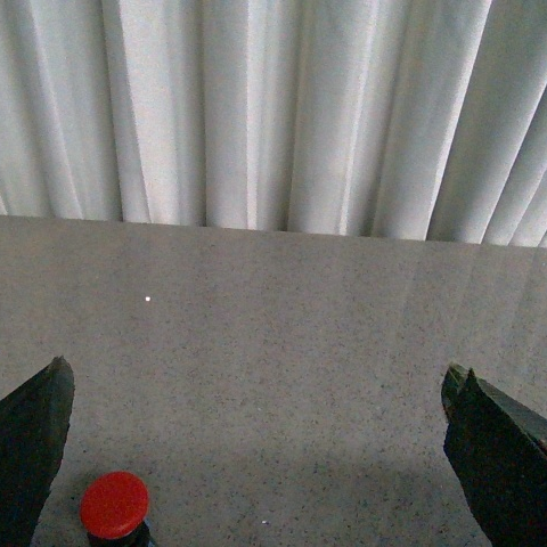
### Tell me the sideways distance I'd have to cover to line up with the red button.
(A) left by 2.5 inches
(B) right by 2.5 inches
(A) left by 2.5 inches

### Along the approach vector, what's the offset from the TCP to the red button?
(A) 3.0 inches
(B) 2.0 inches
(A) 3.0 inches

